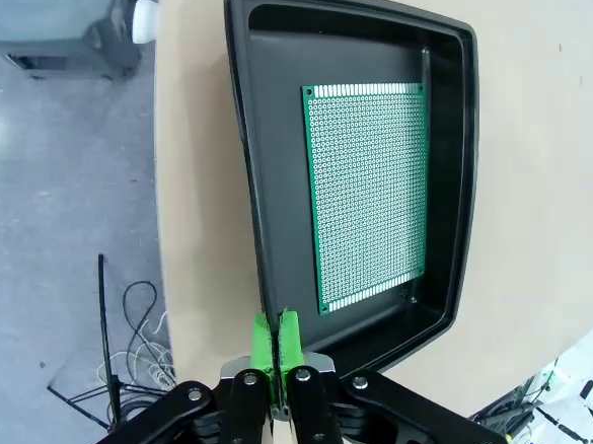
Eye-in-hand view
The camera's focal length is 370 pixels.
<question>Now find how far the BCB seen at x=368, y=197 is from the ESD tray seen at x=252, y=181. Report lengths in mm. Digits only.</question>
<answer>76</answer>
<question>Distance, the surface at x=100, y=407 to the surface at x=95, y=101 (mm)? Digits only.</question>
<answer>1090</answer>
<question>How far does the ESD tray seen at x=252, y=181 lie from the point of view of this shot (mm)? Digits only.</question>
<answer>119</answer>
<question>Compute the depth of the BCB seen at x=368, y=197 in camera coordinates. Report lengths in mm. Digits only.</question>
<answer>177</answer>
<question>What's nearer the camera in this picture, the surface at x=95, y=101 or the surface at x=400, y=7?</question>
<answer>surface at x=400, y=7</answer>
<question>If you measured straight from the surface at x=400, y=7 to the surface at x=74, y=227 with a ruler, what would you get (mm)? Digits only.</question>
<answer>1061</answer>
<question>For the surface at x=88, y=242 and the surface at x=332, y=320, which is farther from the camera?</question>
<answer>surface at x=88, y=242</answer>
